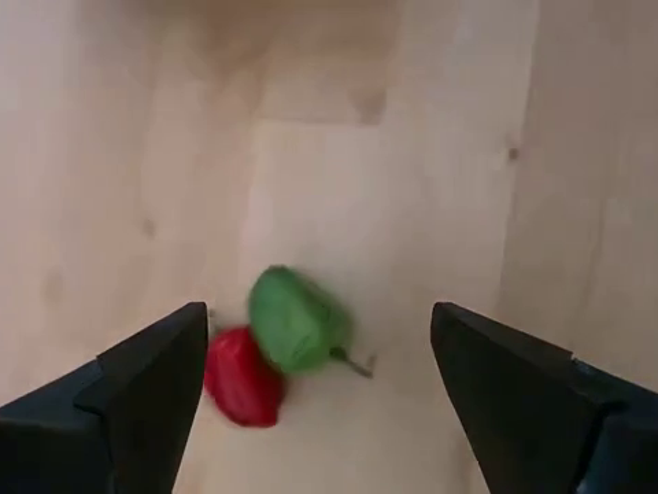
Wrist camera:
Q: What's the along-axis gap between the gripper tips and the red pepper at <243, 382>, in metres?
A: 0.026 metres
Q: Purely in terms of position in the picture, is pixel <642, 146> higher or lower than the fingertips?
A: higher
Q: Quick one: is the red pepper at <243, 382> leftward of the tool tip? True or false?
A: true
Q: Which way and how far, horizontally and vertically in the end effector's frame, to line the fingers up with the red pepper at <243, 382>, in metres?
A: left: 0.024 metres / down: 0.035 metres
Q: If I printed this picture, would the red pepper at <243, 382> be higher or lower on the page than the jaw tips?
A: lower
